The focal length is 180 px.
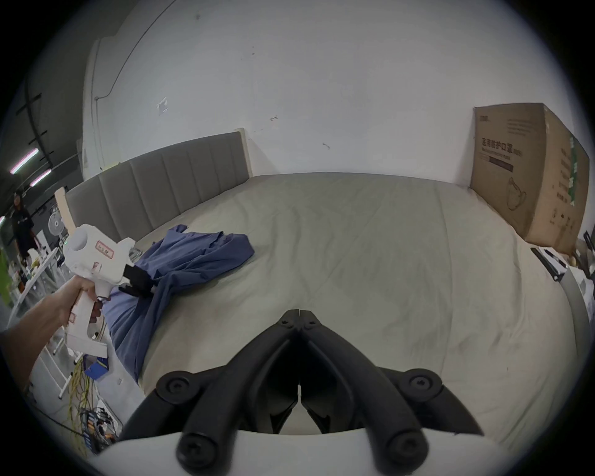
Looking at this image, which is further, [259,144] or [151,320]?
[259,144]

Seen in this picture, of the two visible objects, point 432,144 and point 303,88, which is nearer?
point 432,144

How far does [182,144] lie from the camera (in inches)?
27.40

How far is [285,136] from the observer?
103.1 cm

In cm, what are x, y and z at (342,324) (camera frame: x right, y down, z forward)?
(6.2, 11.8, 21.8)

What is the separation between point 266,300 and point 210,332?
10.5 centimetres

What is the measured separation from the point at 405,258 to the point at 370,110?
89.3 centimetres

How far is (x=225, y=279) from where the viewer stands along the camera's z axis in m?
0.32

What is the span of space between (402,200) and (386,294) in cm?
44.1

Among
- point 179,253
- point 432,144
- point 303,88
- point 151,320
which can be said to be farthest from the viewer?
point 303,88

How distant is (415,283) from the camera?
0.25 metres

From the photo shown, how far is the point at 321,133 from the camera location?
93.8 cm

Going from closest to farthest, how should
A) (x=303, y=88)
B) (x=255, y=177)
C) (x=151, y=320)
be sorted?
1. (x=151, y=320)
2. (x=303, y=88)
3. (x=255, y=177)

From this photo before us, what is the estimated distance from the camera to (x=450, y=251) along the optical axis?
29.5 cm

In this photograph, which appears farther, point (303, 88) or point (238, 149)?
point (238, 149)

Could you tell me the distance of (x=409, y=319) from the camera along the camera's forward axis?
0.659 ft

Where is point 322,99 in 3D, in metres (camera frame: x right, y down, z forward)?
(0.146, -0.811, 0.821)

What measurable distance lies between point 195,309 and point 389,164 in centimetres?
109.3

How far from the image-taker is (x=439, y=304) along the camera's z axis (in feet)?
0.68

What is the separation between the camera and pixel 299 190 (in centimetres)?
75.6

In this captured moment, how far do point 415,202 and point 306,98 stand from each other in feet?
2.83

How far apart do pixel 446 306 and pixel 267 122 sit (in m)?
1.28

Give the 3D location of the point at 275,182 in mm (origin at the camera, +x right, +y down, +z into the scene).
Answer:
(-119, -313, 954)
